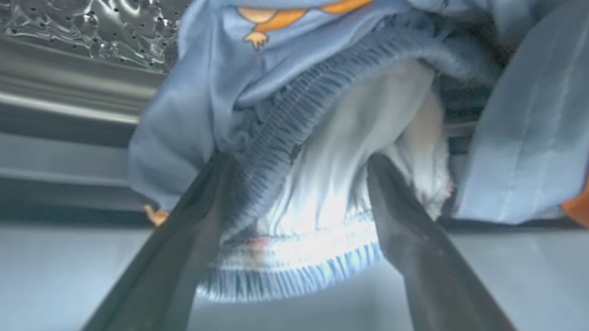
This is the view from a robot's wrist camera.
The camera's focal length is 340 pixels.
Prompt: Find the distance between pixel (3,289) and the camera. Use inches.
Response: 3.7 in

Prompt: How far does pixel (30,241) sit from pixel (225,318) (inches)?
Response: 2.5 in

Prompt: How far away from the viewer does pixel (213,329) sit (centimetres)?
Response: 11.8 cm

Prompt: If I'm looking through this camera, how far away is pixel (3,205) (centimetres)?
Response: 9.9 cm

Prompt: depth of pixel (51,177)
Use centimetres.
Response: 10.8 cm

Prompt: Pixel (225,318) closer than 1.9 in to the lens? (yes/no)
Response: No

